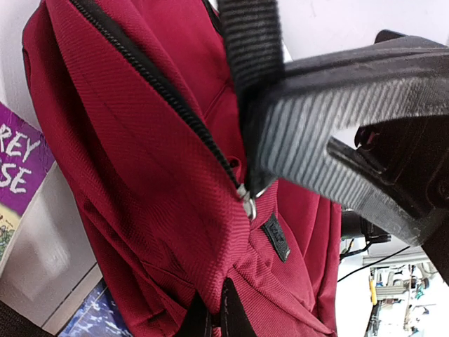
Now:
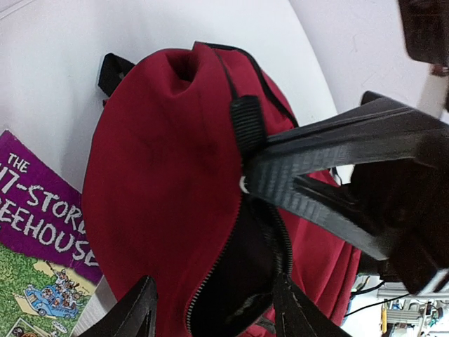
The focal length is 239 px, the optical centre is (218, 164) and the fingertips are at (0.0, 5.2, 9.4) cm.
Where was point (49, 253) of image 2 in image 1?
out of view
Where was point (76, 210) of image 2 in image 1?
[6, 129]
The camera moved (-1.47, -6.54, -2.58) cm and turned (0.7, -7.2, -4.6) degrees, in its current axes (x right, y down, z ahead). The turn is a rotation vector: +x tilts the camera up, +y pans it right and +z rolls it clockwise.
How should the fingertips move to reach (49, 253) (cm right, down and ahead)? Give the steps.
In image 1: out of view, so can't triangulate
Depth by eye ~ 13.4 cm
Right of the camera ~ -12.2 cm
Down from the camera ~ 6.4 cm
From the fingertips = (right, down, depth) - fingertips = (-12.2, 6.4, 13.4) - (0.0, 5.2, 9.4) = (-12.2, 1.2, 4.0) cm
Between the fingers? no
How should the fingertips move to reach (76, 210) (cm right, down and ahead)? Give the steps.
In image 1: (6, 129)
Lens distortion: too large to triangulate
Depth by eye ~ 15.4 cm
Right of the camera ~ -10.5 cm
Down from the camera ~ 3.4 cm
From the fingertips = (right, down, depth) - fingertips = (-10.5, 3.4, 15.4) - (0.0, 5.2, 9.4) = (-10.5, -1.8, 6.0) cm
Between the fingers? no
